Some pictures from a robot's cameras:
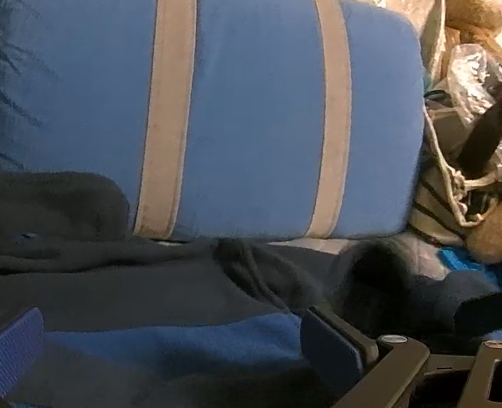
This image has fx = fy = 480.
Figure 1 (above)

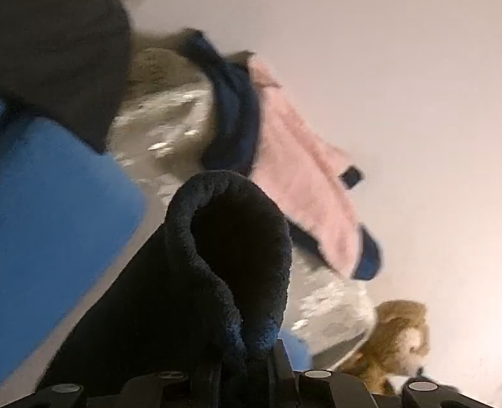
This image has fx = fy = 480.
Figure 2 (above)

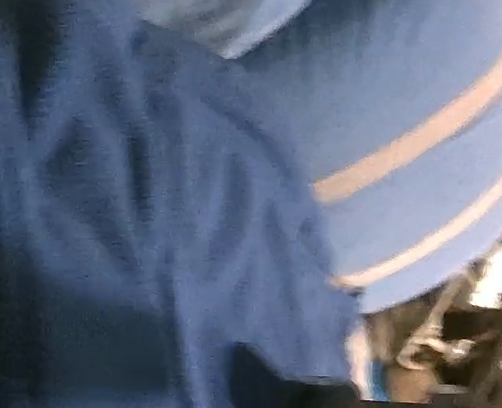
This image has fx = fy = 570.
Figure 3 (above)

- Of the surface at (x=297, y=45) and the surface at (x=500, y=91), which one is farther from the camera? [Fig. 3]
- The surface at (x=500, y=91).
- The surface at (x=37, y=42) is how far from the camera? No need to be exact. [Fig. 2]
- 39 cm.
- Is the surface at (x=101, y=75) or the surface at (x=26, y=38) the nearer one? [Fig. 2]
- The surface at (x=26, y=38).
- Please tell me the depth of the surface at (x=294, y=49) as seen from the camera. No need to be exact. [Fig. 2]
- 70 cm.
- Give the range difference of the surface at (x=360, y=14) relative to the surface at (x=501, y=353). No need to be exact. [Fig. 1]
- 47 cm.
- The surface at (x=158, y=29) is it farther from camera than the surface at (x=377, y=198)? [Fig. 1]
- No.
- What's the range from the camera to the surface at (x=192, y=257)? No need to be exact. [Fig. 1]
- 43 cm.
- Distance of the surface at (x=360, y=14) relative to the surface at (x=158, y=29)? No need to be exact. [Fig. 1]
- 28 cm.
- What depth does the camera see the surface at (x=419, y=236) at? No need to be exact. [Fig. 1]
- 62 cm.
